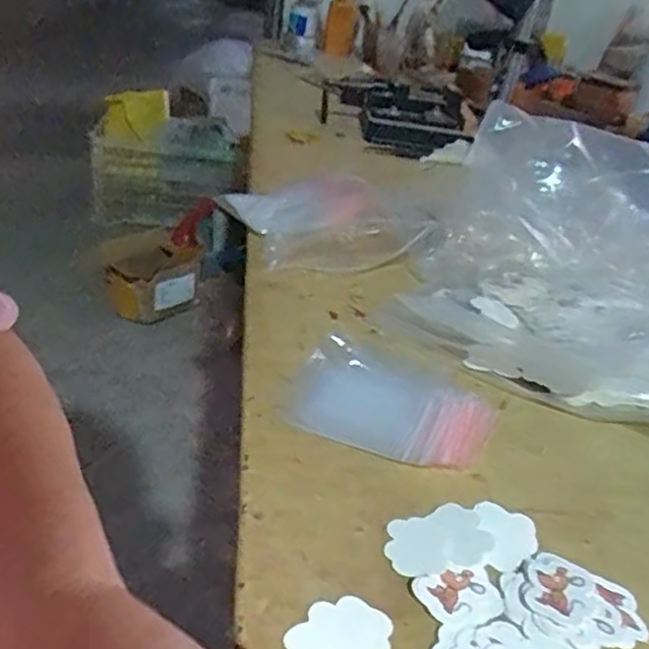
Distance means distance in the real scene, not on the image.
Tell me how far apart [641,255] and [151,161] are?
1773 millimetres

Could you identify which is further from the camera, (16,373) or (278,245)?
(278,245)

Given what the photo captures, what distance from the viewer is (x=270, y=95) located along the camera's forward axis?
1.47 metres

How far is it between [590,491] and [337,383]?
0.18 metres

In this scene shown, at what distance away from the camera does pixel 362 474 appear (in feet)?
1.31

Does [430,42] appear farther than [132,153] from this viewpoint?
No

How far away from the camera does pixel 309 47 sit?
1491mm

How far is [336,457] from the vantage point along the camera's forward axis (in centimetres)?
40.8

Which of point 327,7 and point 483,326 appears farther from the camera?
point 327,7

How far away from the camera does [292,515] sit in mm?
360

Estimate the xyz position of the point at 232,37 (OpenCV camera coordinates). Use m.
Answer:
(-0.316, -0.985, 2.277)

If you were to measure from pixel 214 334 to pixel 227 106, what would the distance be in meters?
0.92

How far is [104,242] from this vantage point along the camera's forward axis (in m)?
2.03

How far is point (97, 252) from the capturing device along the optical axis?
201.4 centimetres

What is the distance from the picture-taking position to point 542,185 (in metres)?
0.59

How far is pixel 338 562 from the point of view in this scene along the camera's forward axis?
1.113ft

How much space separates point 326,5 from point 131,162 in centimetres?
96.5

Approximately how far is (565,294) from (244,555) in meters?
0.38

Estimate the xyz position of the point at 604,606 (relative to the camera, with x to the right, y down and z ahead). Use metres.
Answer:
(0.140, 0.141, 0.331)

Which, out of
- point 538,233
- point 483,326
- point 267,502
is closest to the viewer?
point 267,502

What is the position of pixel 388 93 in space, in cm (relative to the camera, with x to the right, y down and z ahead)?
(11.4, -40.9, 117.6)

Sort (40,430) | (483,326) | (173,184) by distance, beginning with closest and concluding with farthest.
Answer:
(40,430)
(483,326)
(173,184)

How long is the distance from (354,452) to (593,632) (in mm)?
160
